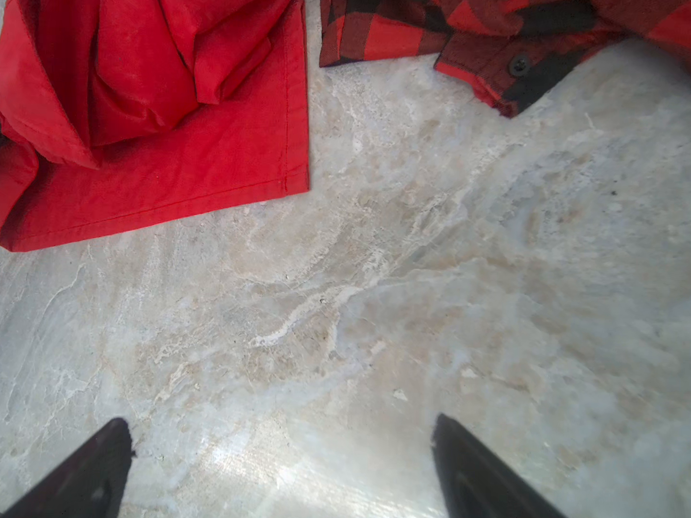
the surface at [139, 166] depth beyond the surface at [299, 428]: 0.07 meters
the surface at [363, 446] depth estimate: 0.22 meters
camera-to-surface at [129, 249] distance: 0.28 meters
d(the surface at [373, 264], the surface at [299, 428]): 0.12 meters
the surface at [373, 264] camera depth: 0.24 meters
Euclidean distance the surface at [363, 446] to the surface at [366, 428]: 0.01 meters
the surface at [93, 380] depth value: 0.26 meters
